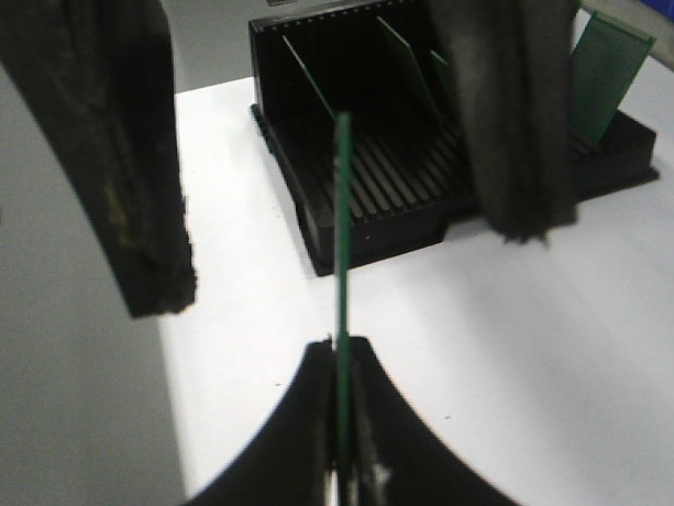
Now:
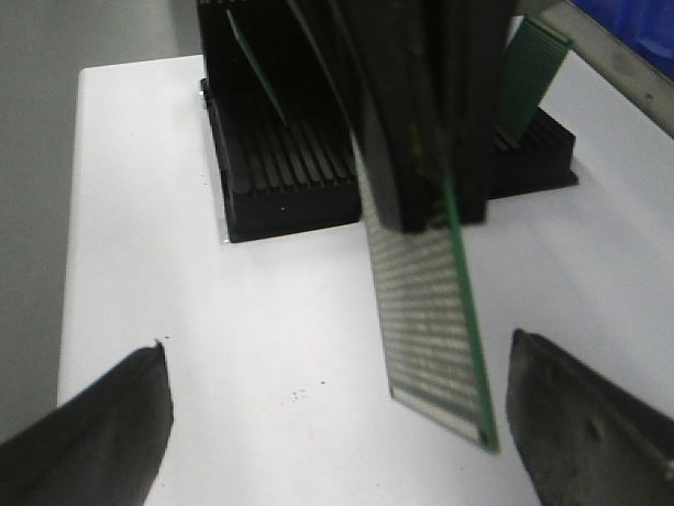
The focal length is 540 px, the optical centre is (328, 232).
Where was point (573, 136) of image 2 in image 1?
[653, 134]
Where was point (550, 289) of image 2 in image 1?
[654, 296]
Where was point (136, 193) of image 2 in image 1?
[211, 232]
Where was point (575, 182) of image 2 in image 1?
[656, 177]
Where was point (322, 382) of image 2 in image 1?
[447, 416]
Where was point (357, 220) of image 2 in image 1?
[441, 240]
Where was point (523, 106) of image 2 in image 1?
[600, 108]
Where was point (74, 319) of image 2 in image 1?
[178, 373]
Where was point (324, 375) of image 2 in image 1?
[447, 409]
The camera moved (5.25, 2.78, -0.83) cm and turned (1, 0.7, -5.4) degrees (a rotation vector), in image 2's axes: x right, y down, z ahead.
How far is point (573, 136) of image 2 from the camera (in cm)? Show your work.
In image 1: (653, 134)
Lens distortion: small
Without the rotation = (653, 134) rotated by (-1, -0.7, 5.4) degrees = (651, 175)
Parallax in x = 651 - 573 = 78 px
Pixels from centre = 651 - 328 = 323 px
Depth = (focal length * move right - pixels from centre * move ahead) / parallax = (540 * 5.25 - 323 * (-0.83)) / 78 = (2835 - (-268.09)) / 78 = 3103.09 / 78 = 39.8 cm
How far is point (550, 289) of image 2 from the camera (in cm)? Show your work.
In image 1: (654, 296)
Lens distortion: small
Without the rotation = (654, 296) rotated by (-1, -0.7, 5.4) degrees = (638, 335)
Parallax in x = 638 - 550 = 88 px
Pixels from centre = 638 - 328 = 310 px
Depth = (focal length * move right - pixels from centre * move ahead) / parallax = (540 * 5.25 - 310 * (-0.83)) / 88 = (2835 - (-257.3)) / 88 = 3092.3 / 88 = 35.1 cm
